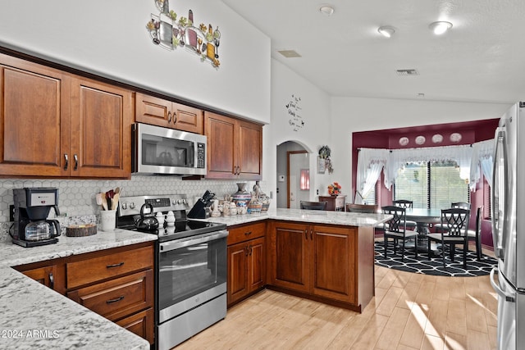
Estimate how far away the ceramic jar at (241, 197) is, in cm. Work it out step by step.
Endpoints: (247, 182), (237, 206)
Real size ≈ 30.6 cm
Apparent size = √((247 - 237)² + (206 - 182)²) = 26 px
Focal length ≈ 330 px
Depth = focal length · real size / apparent size = 330 · 30.6 / 26 = 388.4 cm
